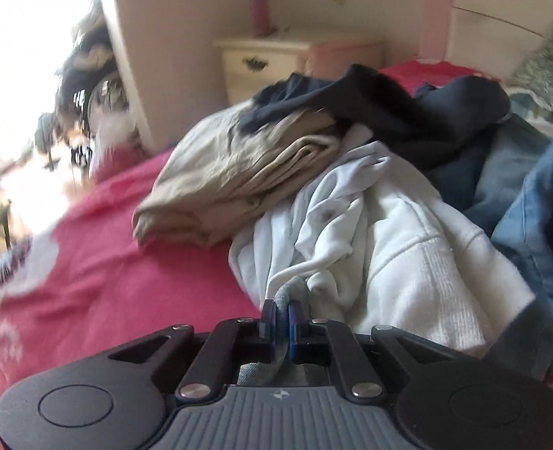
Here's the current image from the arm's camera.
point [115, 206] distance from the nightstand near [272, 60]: 73 centimetres
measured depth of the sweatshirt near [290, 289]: 14 centimetres
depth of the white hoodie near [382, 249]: 14 centimetres
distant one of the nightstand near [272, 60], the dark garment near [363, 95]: the nightstand
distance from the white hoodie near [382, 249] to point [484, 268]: 6 centimetres
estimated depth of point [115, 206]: 33 centimetres
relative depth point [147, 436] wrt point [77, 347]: -16 centimetres
